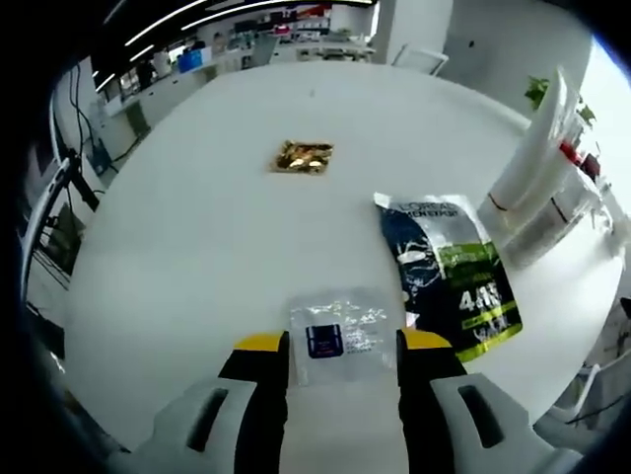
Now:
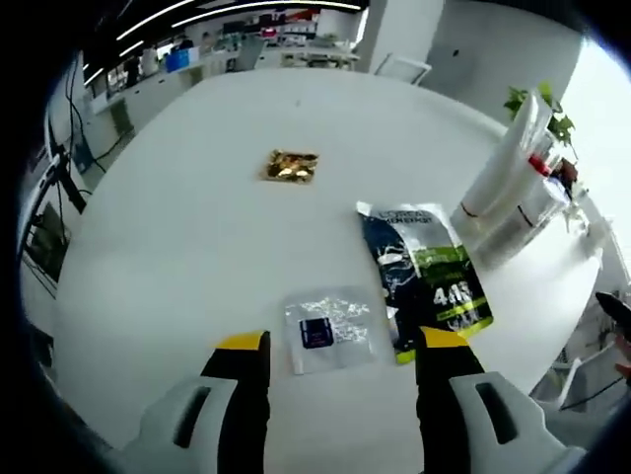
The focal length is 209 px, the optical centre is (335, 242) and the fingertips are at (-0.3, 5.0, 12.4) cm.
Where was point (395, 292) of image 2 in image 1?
[417, 296]
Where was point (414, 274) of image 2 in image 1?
[438, 274]
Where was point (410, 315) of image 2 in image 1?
[432, 322]
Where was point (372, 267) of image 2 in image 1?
[391, 265]
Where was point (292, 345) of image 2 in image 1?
[297, 353]
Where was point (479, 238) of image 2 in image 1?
[508, 235]
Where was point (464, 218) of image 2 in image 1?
[493, 212]
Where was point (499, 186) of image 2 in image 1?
[529, 176]
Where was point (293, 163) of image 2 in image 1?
[305, 153]
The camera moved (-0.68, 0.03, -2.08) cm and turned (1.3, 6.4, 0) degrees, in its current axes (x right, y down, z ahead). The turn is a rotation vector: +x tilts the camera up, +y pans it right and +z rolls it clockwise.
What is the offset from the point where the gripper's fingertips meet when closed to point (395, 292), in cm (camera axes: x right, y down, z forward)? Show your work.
Same point in image 1: (417, 296)
Lens distortion: small
Corrected for the turn = (417, 296) rotated by (-1.3, -6.4, 0) degrees = (391, 299)
Shift in y = 299 - 292 = 7 px, too small to triangulate
Estimated depth ≈ 16.7 cm
Right of the camera ≈ 5.0 cm
Down from the camera ≈ 4.2 cm
Offset = (right, down, depth) - fingertips = (5.0, 4.2, 16.7) - (-0.3, 5.0, 12.4) = (5.3, -0.8, 4.3) cm
Between the fingers? no
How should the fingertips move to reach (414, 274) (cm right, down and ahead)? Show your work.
Same point in image 1: (438, 274)
Lens distortion: small
Corrected for the turn = (438, 274) rotated by (-1.3, -6.4, 0) degrees = (411, 277)
Shift in x = 411 - 414 = -3 px, too small to triangulate
Estimated depth ≈ 17.8 cm
Right of the camera ≈ 7.1 cm
Down from the camera ≈ 2.9 cm
Offset = (right, down, depth) - fingertips = (7.1, 2.9, 17.8) - (-0.3, 5.0, 12.4) = (7.4, -2.1, 5.4) cm
Between the fingers? no
